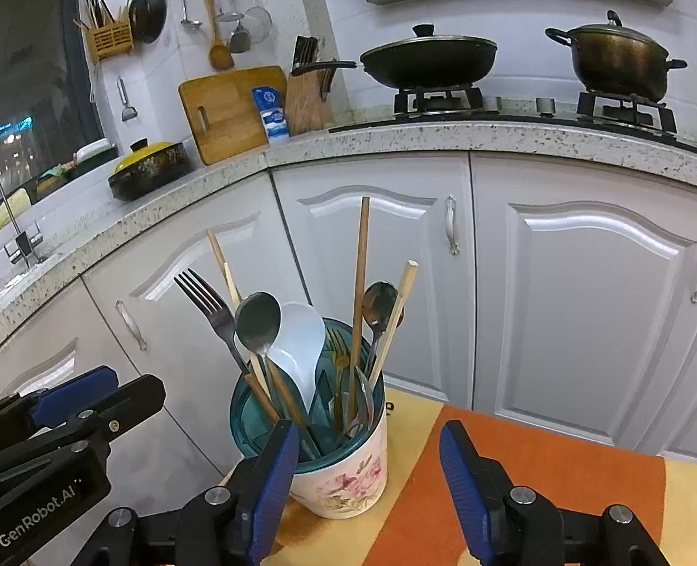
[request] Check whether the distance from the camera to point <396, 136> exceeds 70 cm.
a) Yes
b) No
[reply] b
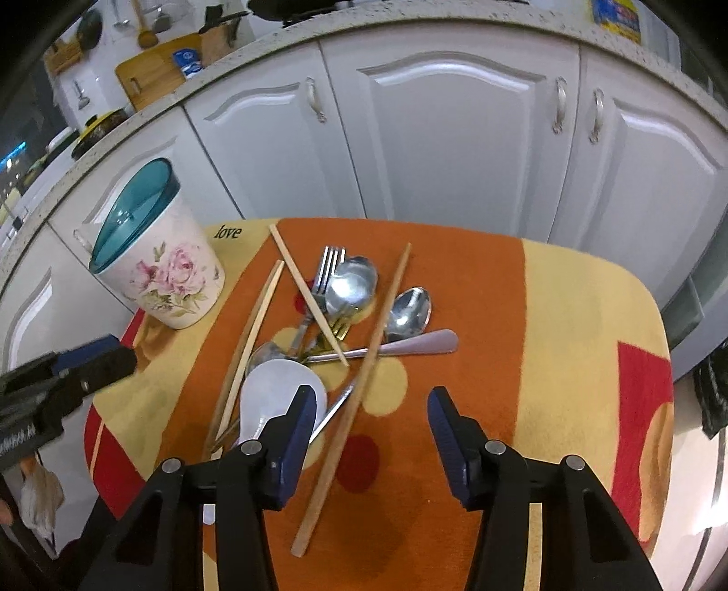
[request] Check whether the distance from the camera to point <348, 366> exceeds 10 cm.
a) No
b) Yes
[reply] b
